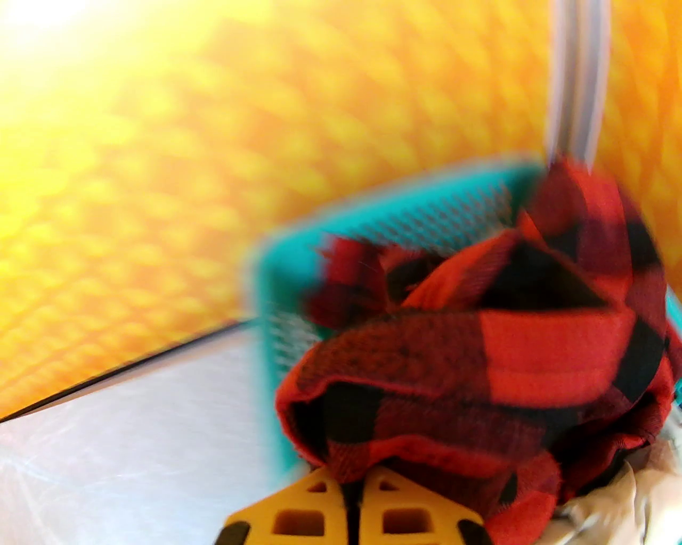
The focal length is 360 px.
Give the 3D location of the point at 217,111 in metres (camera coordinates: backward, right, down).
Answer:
(-0.196, -0.077, -0.112)

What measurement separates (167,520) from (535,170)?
0.439 meters

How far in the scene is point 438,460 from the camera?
8.2 centimetres

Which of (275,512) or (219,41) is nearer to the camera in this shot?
(275,512)

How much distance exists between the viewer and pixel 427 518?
0.208 ft

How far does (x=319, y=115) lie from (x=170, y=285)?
7.60 inches

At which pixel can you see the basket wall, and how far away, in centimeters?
(405, 212), 25.5 centimeters

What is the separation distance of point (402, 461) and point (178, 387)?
0.957 ft

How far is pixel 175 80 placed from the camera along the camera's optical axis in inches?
6.68

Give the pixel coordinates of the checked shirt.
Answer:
(496, 341)

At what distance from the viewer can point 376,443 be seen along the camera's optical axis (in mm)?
77

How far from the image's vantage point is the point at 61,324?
28.3cm

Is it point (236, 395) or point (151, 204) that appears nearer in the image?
point (151, 204)

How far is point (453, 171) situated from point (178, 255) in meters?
0.242

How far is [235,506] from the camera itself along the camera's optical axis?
0.778 feet

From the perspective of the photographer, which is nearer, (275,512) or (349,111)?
(275,512)

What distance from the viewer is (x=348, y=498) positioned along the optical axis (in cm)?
6.9

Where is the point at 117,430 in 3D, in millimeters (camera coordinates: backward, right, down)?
(-296, -232, 149)

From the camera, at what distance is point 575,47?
18.8 cm
